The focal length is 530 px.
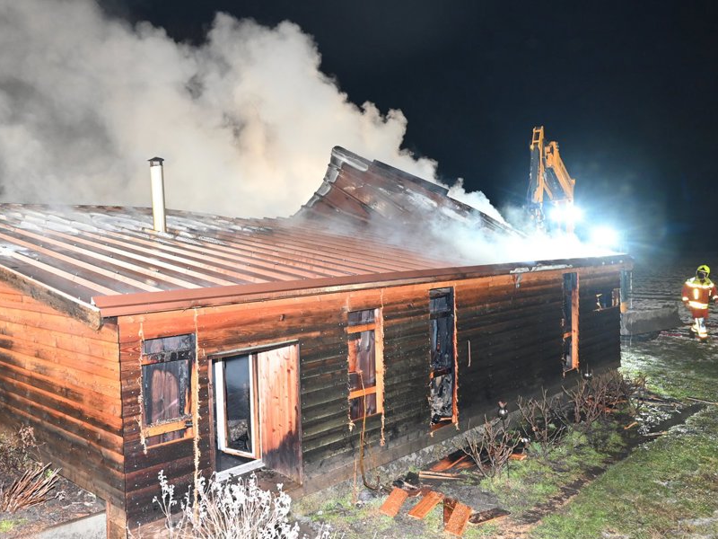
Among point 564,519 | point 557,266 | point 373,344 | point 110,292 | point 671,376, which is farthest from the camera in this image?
point 671,376

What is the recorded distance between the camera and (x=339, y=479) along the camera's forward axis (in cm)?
716

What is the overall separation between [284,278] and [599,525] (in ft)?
15.7

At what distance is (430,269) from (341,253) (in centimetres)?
160

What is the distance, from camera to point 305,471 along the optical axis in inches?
265

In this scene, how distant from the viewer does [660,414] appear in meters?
10.7

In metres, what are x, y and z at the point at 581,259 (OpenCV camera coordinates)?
(4.76, -0.22, 11.60)

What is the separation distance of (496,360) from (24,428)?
7.56 metres

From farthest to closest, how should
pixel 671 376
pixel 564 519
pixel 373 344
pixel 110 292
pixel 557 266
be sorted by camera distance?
pixel 671 376
pixel 557 266
pixel 373 344
pixel 564 519
pixel 110 292

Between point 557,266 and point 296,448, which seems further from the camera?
point 557,266

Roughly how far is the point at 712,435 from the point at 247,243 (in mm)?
8679

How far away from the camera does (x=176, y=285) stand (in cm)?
536

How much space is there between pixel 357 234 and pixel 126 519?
332 inches

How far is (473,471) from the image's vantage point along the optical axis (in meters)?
8.09

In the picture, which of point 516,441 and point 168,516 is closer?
point 168,516

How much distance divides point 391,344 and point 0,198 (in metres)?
25.8

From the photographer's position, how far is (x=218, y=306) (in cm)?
581

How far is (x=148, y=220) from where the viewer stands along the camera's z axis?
9825mm

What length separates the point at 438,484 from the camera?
25.1 ft

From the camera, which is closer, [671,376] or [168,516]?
[168,516]

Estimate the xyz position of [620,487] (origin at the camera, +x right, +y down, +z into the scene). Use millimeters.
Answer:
(3633, 3033, 7541)

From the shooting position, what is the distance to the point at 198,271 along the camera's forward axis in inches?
240

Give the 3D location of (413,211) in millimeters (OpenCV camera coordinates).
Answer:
(1393, -1501, 13719)
